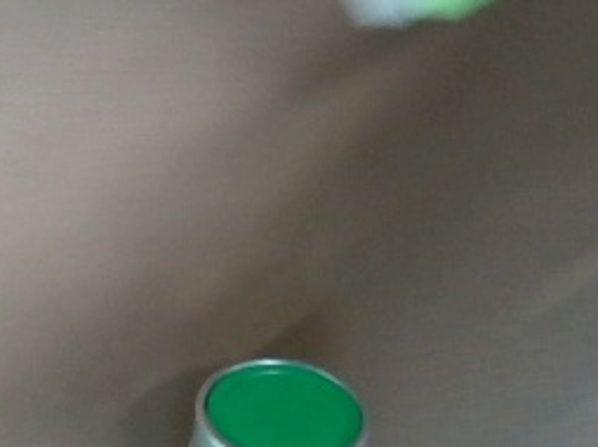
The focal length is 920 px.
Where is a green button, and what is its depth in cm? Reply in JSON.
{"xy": [276, 408], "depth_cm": 13.6}
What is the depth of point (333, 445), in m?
0.132
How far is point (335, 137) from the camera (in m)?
0.147
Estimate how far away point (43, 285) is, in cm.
15.4
